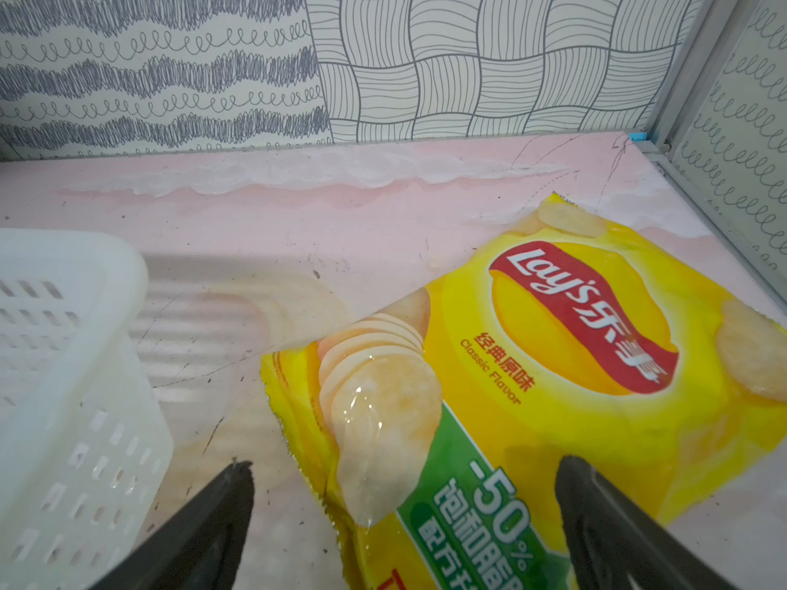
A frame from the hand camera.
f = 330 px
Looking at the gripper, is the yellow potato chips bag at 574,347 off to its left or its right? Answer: Right
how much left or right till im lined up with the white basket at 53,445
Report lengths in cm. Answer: 8 centimetres to the left
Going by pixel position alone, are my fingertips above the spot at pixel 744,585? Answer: Yes
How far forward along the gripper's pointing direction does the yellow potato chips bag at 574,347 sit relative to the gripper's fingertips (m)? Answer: 0.04 metres
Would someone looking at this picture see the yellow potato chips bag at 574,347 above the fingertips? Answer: Yes
